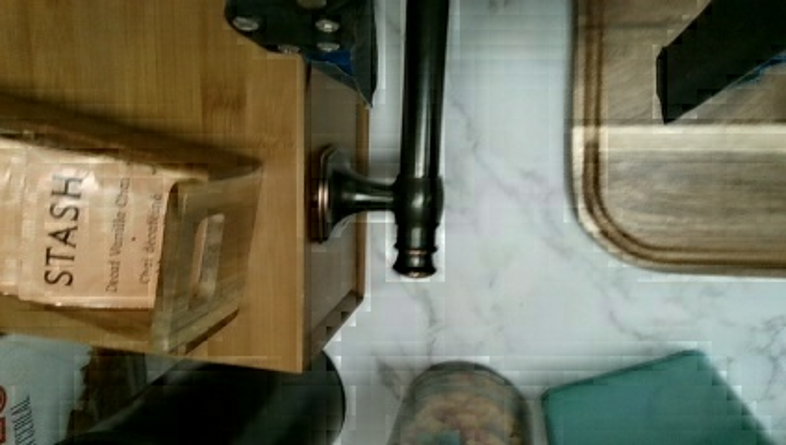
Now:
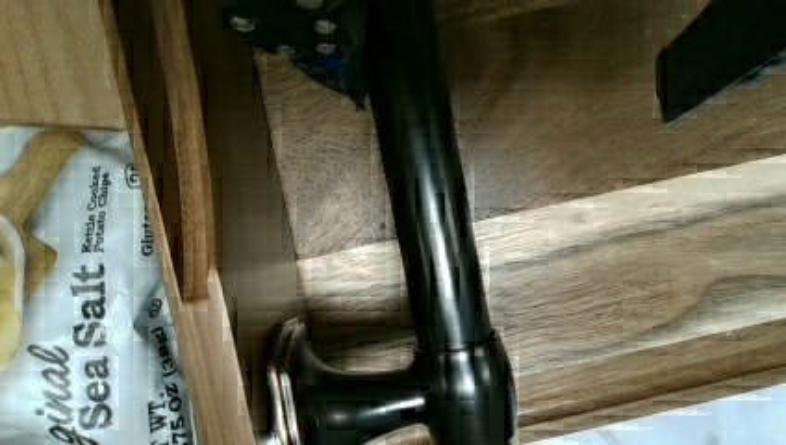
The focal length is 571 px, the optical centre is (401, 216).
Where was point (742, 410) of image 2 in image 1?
out of view
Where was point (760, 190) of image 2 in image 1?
out of view
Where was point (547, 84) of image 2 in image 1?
out of view
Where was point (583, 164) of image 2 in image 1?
out of view
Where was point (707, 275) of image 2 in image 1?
out of view
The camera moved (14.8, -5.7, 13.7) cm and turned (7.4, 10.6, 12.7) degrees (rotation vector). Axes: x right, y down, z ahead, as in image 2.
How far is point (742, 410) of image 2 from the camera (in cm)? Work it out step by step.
Same point in image 1: out of view, so can't triangulate
Depth ≈ 24.6 cm
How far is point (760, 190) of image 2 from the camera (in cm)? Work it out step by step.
Same point in image 1: out of view, so can't triangulate
Depth ≈ 22.2 cm
